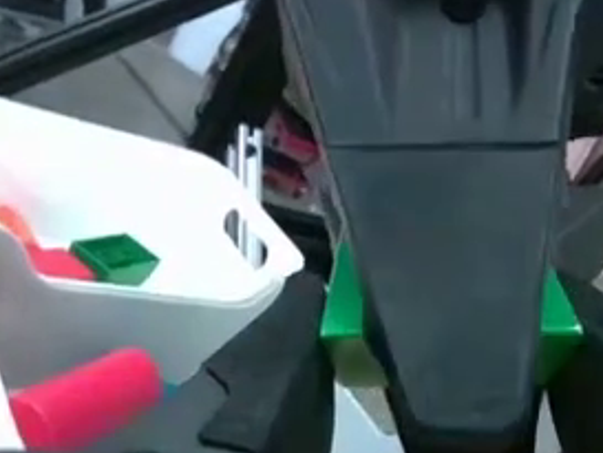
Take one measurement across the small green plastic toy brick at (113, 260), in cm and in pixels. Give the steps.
Real span: about 4.6 cm
Edges: (82, 260), (157, 260)
Apparent span = 157 - 82 = 75 px
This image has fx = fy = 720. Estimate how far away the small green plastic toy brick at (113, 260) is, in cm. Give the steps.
Distance = focal length * real span / apparent span = 720 * 4.6 / 75 = 44.2 cm
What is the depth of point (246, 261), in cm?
43.7
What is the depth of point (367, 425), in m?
0.350
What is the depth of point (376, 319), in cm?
8.3
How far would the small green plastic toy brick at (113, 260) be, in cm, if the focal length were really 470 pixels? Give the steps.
Distance = focal length * real span / apparent span = 470 * 4.6 / 75 = 28.8 cm
